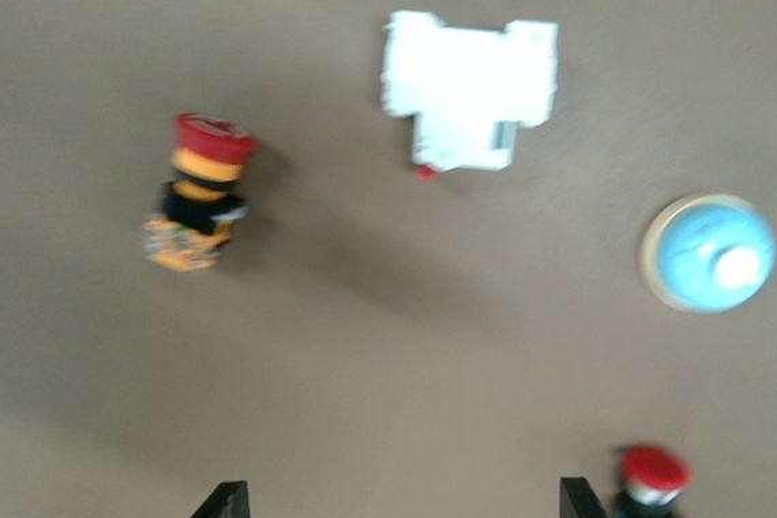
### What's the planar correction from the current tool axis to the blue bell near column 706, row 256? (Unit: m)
The in-plane displacement from the gripper axis to the blue bell near column 706, row 256 amounts to 0.149 m right and 0.067 m up.

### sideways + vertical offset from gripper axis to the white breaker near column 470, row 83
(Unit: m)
The gripper should go 0.027 m right and 0.148 m up.

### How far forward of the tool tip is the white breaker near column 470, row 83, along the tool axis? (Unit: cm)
That'd be 9.9 cm.

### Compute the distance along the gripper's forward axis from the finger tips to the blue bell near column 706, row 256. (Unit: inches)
Estimated 4.4 in.

